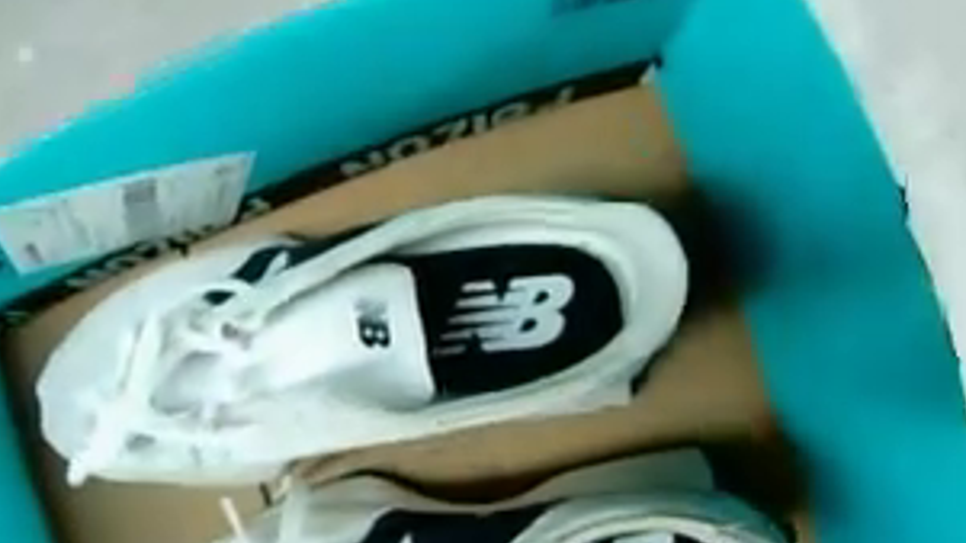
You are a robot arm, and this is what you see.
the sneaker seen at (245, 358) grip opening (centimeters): 7.2
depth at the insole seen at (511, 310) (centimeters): 27.5
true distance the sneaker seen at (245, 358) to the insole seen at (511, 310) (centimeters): 10.8
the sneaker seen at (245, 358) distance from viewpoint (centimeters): 23.5
